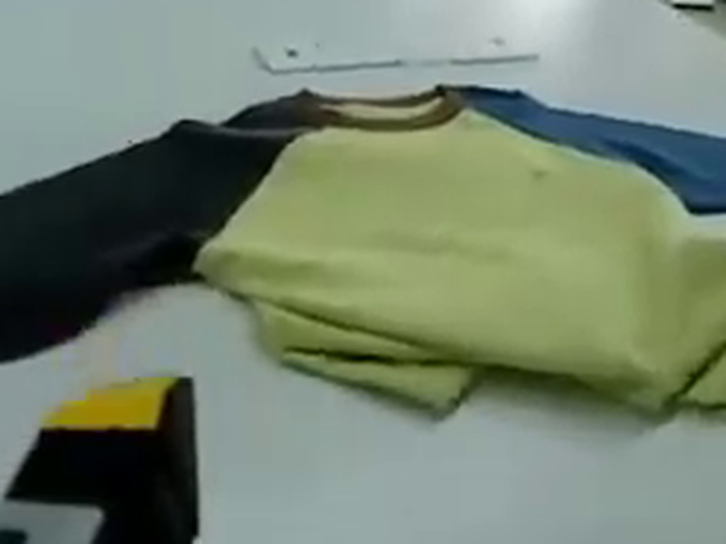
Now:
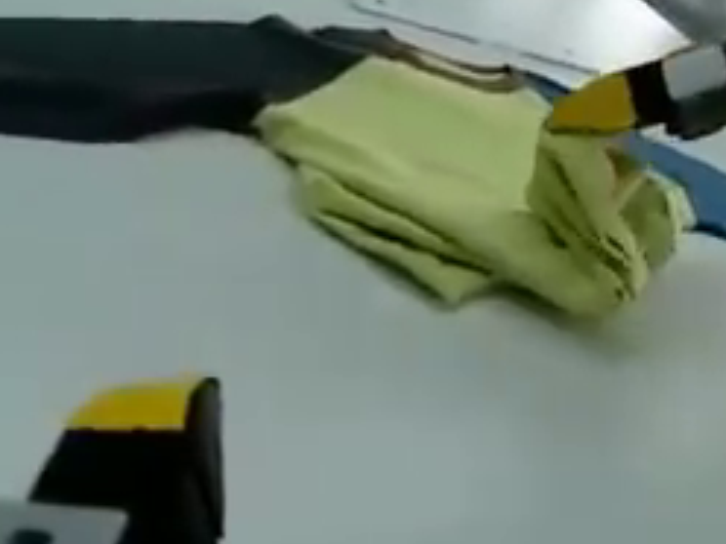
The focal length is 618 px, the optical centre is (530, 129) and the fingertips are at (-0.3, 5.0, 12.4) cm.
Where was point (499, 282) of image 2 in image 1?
[485, 367]
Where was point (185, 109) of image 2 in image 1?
[124, 275]
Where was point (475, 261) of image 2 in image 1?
[455, 355]
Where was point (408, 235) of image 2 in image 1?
[381, 351]
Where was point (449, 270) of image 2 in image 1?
[431, 373]
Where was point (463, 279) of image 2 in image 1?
[449, 378]
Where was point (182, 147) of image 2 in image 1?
[132, 317]
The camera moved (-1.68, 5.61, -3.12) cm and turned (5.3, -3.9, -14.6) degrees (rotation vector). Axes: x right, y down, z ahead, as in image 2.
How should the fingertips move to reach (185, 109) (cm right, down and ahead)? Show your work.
Match in image 1: (124, 275)
Lens distortion: too large to triangulate
Estimated depth: about 29.3 cm
Right of the camera: about -18.4 cm
Down from the camera: about -1.0 cm
Offset = (right, down, depth) - fingertips = (-18.4, -1.0, 29.3) - (-0.3, 5.0, 12.4) = (-18.1, -6.0, 16.9) cm
Is that point where the fingertips would close? no
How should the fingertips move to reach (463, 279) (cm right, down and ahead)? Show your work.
Match in image 1: (449, 378)
Lens distortion: too large to triangulate
Estimated depth: about 28.8 cm
Right of the camera: about -3.2 cm
Down from the camera: about 7.2 cm
Offset = (right, down, depth) - fingertips = (-3.2, 7.2, 28.8) - (-0.3, 5.0, 12.4) = (-2.9, 2.2, 16.4) cm
Is that point where the fingertips would close? no
